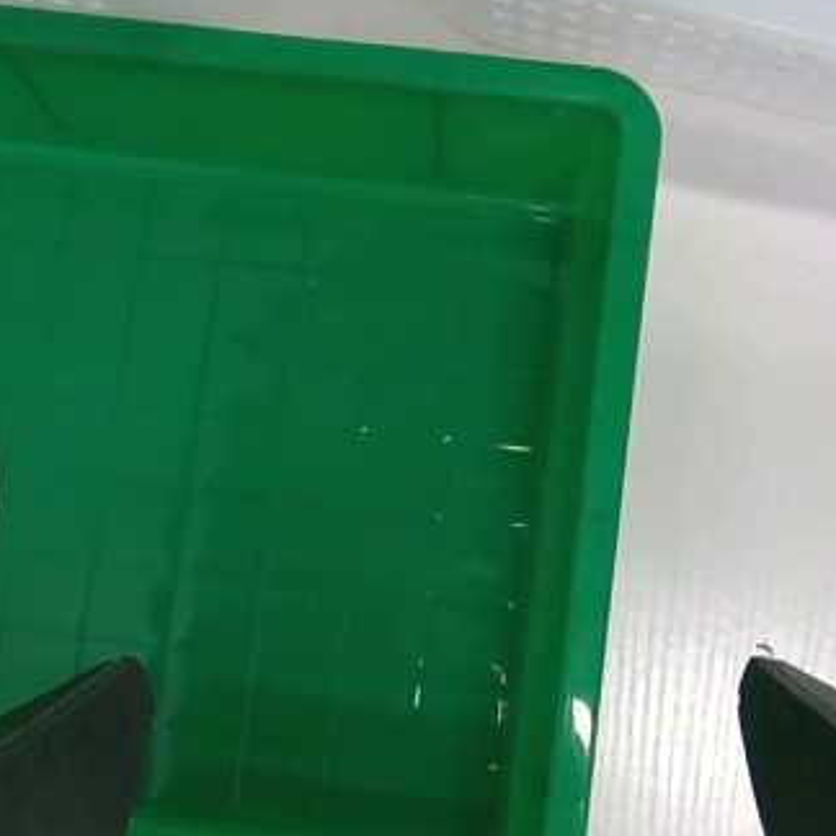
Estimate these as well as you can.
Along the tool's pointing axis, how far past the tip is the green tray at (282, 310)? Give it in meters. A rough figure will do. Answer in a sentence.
In the gripper's forward direction, the gap from the tips to the green tray at (282, 310) measures 0.20 m.

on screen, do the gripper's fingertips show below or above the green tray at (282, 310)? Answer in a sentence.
The gripper's fingertips appear below the green tray at (282, 310) in the image.

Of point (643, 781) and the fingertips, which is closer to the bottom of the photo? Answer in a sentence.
Point (643, 781) is closer to the bottom edge than the fingertips.

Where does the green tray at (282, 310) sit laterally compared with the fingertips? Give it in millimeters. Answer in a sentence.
To be in line with the green tray at (282, 310), the fingertips should slide 55 mm left.

